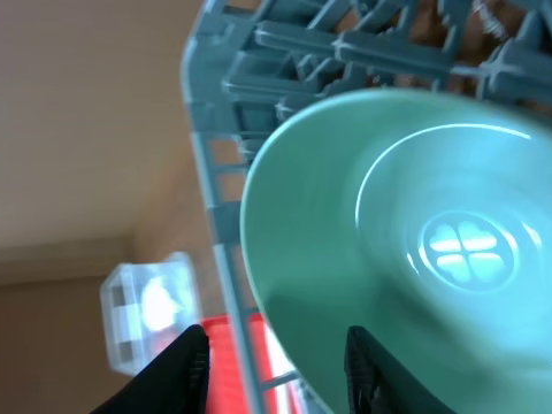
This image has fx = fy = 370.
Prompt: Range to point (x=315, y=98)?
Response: Somewhere near 31 centimetres.

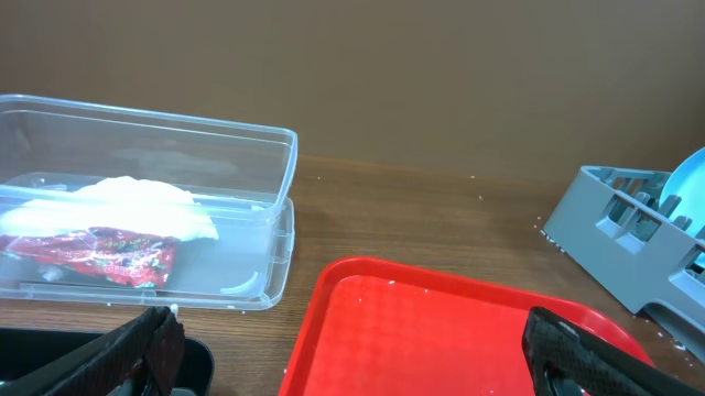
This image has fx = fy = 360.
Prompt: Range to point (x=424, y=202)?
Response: Somewhere near 54 centimetres.

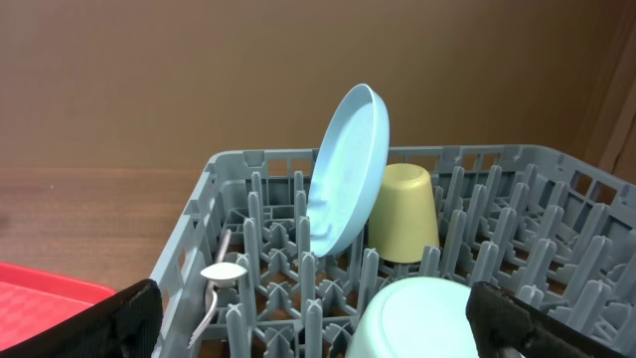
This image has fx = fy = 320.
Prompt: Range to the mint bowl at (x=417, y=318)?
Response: Somewhere near 20 centimetres.

